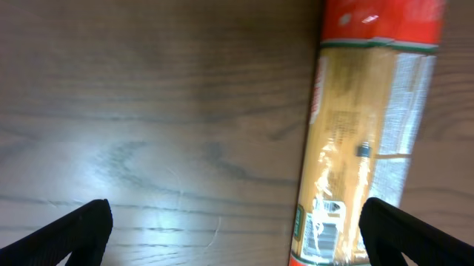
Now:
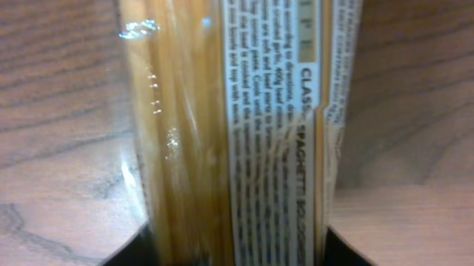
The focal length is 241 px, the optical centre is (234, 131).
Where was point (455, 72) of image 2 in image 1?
[434, 93]
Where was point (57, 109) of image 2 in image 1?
[265, 88]
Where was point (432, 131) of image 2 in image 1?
[423, 117]
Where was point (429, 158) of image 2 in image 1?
[420, 129]
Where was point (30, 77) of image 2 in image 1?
[256, 68]
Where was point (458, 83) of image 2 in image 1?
[434, 98]
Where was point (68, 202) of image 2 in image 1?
[254, 141]
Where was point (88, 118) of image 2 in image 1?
[280, 94]
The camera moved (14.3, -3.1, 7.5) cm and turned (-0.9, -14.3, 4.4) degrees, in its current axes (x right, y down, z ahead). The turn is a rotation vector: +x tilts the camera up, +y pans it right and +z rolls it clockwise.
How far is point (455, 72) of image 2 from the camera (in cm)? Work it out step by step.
In image 1: (434, 93)
Lens distortion: small
Corrected for the turn = (434, 93) rotated by (0.9, 14.3, -4.4) degrees = (561, 54)
Shift in x = 561 − 455 = 106 px
Pixels from centre = 561 − 234 = 327 px
Depth = (focal length × move right − pixels from centre × move ahead) ÷ shift = (241 × 14.3 − 327 × 7.5) ÷ 106 = (3446.3 − 2452.5) ÷ 106 = 993.8 ÷ 106 = 9.4 cm
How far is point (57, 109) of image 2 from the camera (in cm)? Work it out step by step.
In image 1: (265, 88)
Lens distortion: small
Corrected for the turn = (265, 88) rotated by (0.9, 14.3, -4.4) degrees = (326, 76)
Shift in x = 326 − 57 = 269 px
Pixels from centre = 326 − 234 = 92 px
Depth = (focal length × move right − pixels from centre × move ahead) ÷ shift = (241 × 14.3 − 92 × 7.5) ÷ 269 = (3446.3 − 690) ÷ 269 = 2756.3 ÷ 269 = 10.2 cm
